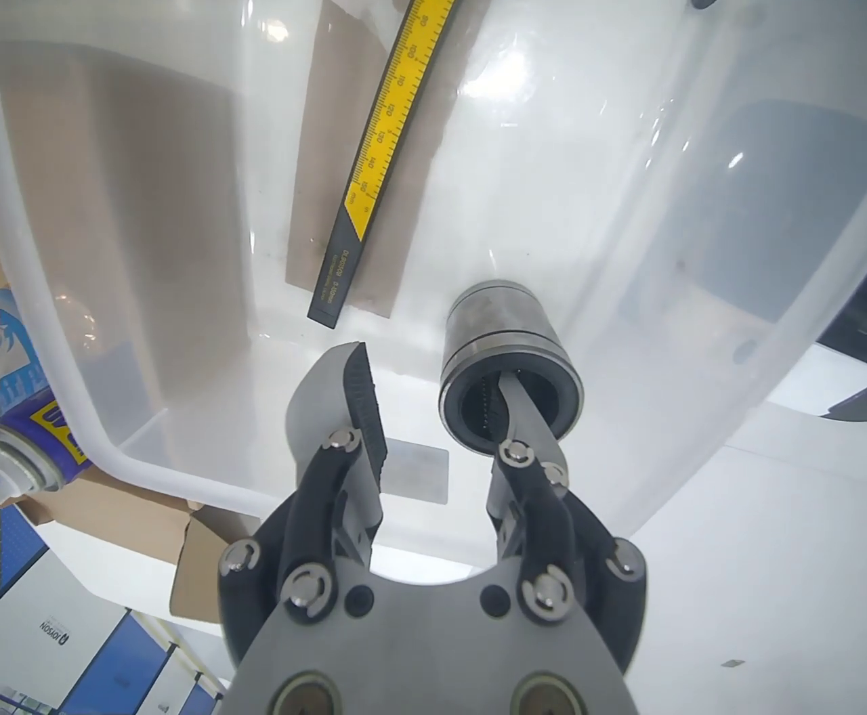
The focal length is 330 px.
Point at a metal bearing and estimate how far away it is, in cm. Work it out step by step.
Location: (502, 326)
Opposite edges: (440, 378), (565, 351)
Apparent size = sqrt((565 - 440)**2 + (378 - 351)**2) = 128 px
True size ~ 4.4 cm
Distance from the camera = focal length * true size / apparent size = 330 * 4.4 / 128 = 11.3 cm
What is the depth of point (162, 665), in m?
3.584
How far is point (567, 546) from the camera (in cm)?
6.8
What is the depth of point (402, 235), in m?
0.154
